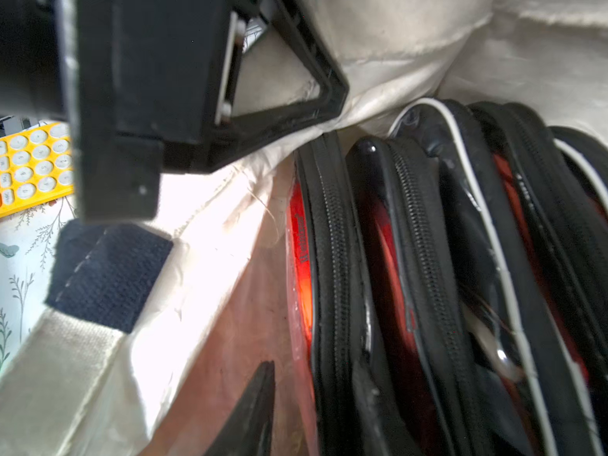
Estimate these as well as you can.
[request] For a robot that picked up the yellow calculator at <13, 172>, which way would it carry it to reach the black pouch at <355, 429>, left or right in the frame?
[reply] right
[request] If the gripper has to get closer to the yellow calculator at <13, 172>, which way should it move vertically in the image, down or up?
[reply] up
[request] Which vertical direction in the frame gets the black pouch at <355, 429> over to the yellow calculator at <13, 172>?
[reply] up
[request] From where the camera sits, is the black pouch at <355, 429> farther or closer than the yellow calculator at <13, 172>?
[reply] closer
